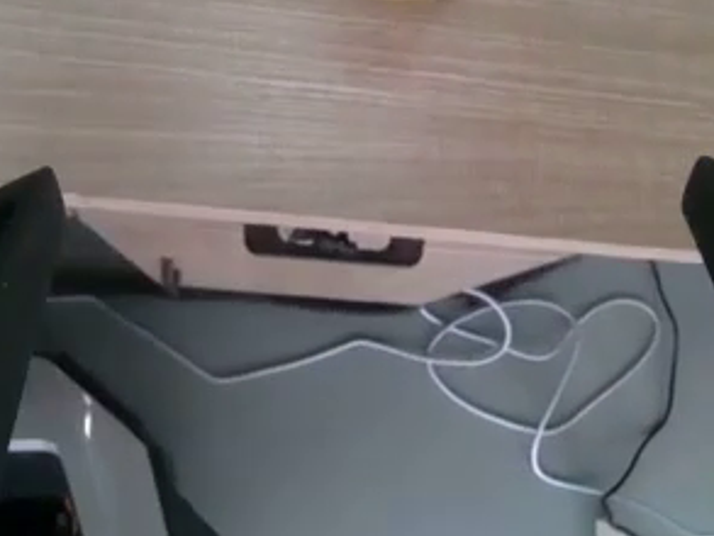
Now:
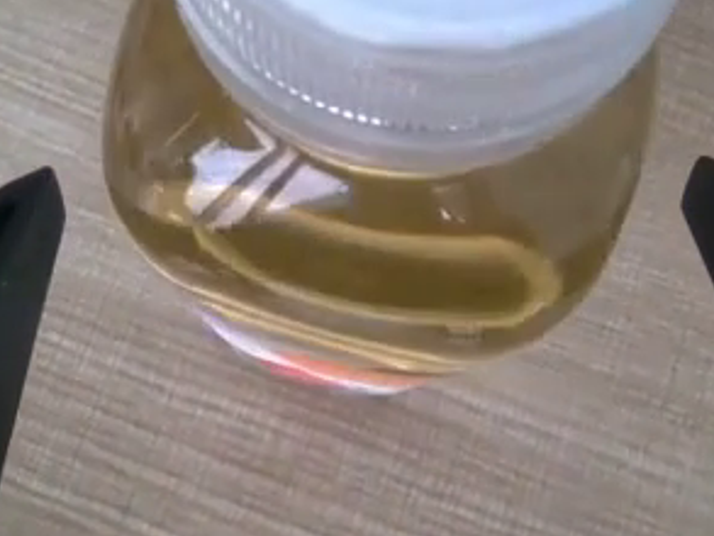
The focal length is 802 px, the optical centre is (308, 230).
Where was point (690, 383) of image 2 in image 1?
out of view
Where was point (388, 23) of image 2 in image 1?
out of view
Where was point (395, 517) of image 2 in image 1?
[467, 55]
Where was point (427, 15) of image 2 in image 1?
out of view
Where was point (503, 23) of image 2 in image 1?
out of view
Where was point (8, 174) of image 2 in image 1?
out of view
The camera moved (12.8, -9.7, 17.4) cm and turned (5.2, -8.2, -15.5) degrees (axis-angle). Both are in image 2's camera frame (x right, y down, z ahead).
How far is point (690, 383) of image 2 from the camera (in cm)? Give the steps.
Same point in image 1: out of view, so can't triangulate
Depth ≈ 22.6 cm
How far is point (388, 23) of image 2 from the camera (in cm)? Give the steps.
Same point in image 1: out of view, so can't triangulate
Depth ≈ 5.8 cm
